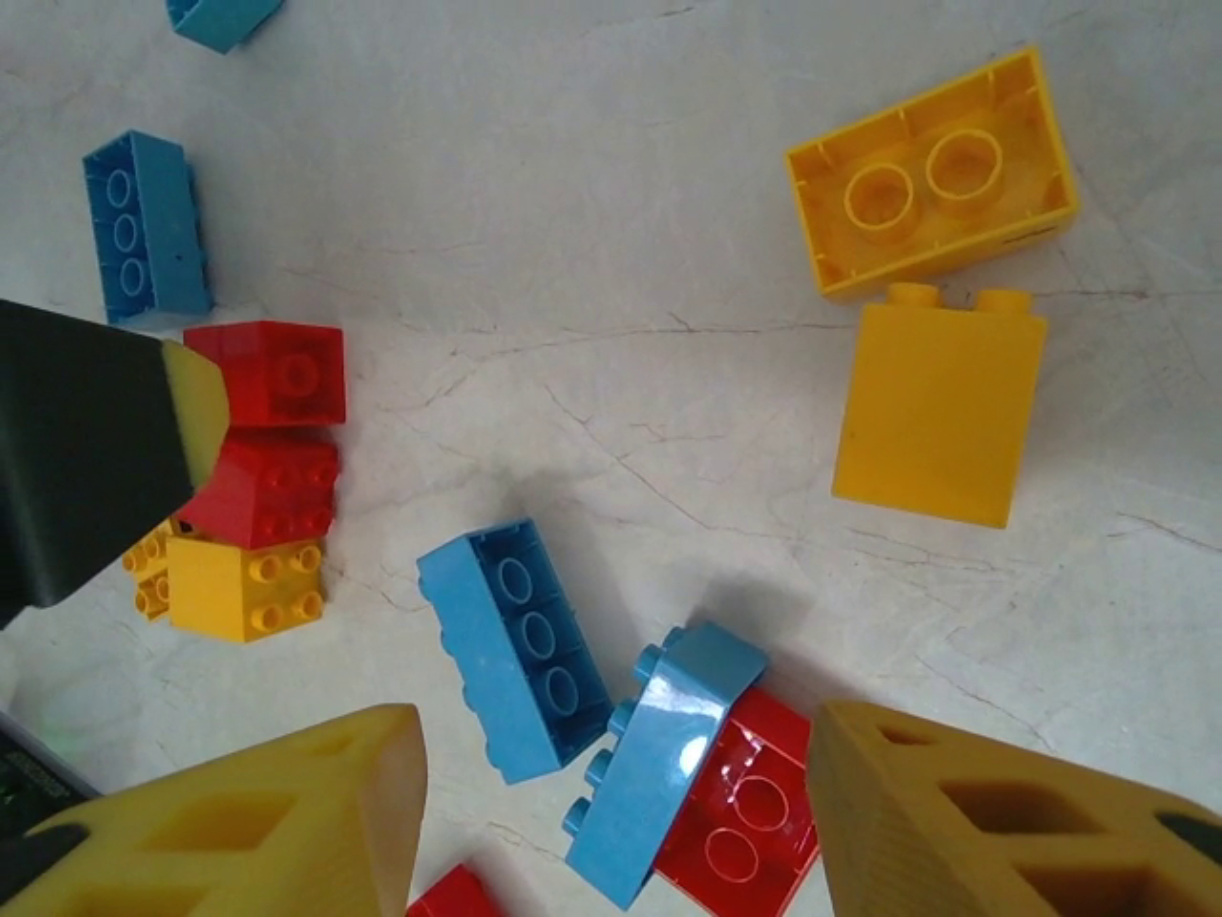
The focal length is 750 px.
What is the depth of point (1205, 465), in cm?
14.6
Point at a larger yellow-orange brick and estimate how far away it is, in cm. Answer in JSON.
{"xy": [235, 593], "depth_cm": 23.6}
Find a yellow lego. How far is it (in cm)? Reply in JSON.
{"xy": [944, 182], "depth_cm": 14.8}
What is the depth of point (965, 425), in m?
0.14
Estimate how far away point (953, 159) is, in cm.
14.5
